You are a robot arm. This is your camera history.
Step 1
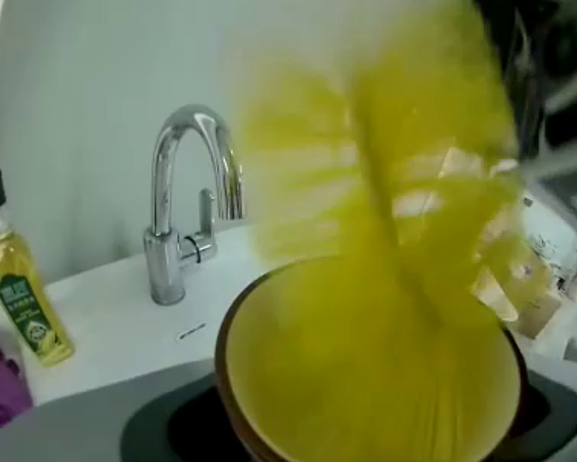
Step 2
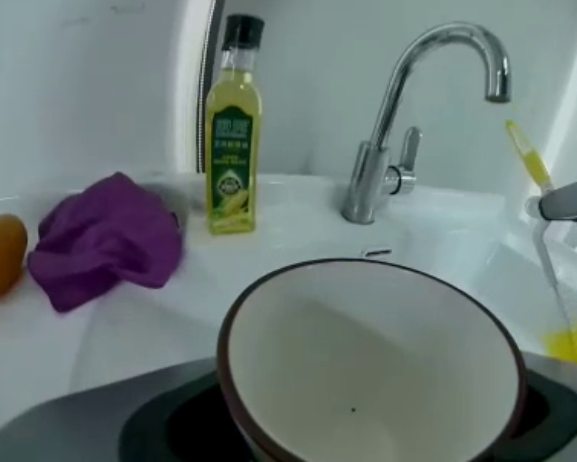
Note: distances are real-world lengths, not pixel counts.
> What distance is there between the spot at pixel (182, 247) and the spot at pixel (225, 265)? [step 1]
0.108 meters
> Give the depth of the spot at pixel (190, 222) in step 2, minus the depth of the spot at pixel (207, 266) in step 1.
-0.155 meters
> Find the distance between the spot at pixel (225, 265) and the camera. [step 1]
0.423 meters
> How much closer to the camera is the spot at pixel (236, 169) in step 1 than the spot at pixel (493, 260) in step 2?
0.134 meters
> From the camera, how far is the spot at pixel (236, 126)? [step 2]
0.200 meters
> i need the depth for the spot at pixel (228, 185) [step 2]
0.225 meters
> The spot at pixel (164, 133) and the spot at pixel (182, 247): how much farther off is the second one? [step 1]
0.105 meters
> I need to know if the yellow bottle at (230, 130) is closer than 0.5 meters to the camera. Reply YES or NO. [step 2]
YES
